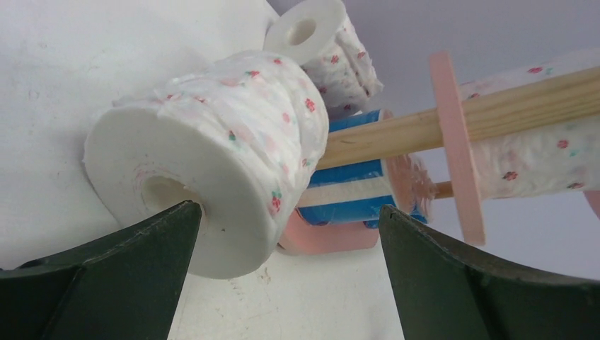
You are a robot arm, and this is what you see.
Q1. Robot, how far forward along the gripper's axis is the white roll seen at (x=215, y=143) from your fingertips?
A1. 9 mm.

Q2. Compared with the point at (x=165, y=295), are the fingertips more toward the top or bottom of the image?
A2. Top.

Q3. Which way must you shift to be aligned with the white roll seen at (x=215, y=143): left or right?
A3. Left.

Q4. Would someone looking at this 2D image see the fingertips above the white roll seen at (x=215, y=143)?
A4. No.

